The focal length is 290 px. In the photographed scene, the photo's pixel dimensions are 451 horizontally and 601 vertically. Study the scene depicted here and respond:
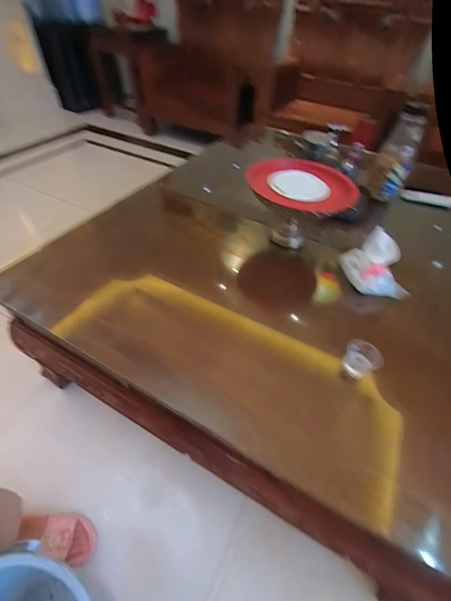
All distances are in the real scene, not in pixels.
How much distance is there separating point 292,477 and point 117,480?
72.7 cm

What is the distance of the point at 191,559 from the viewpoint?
2.675 ft

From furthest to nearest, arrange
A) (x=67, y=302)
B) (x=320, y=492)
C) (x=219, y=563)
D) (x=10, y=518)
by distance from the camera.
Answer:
(x=67, y=302) > (x=219, y=563) > (x=10, y=518) > (x=320, y=492)

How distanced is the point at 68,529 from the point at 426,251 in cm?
144.6

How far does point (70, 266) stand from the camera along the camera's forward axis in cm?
148.2

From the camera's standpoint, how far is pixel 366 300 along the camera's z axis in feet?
2.48

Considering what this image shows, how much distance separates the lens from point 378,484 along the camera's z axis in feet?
1.53

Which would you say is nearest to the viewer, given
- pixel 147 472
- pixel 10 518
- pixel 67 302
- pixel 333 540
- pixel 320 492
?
pixel 320 492

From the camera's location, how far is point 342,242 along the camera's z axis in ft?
4.21

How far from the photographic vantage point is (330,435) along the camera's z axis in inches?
20.33

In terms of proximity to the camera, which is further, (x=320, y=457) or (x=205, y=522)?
(x=205, y=522)

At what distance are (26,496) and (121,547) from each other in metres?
0.32

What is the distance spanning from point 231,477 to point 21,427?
72.2 centimetres

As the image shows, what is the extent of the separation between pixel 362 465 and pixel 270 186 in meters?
0.67

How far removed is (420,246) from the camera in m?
1.10

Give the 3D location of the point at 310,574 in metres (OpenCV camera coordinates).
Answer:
(0.230, 0.741, 0.772)

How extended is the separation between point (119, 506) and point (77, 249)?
110.1 cm

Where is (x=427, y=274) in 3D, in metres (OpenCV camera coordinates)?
(0.750, -0.096, 1.060)

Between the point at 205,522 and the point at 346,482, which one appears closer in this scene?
the point at 346,482

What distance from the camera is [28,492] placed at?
856mm

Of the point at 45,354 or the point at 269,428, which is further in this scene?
the point at 45,354

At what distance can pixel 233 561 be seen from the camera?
30.60 inches

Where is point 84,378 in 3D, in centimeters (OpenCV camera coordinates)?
(-38.3, 21.3, 77.6)
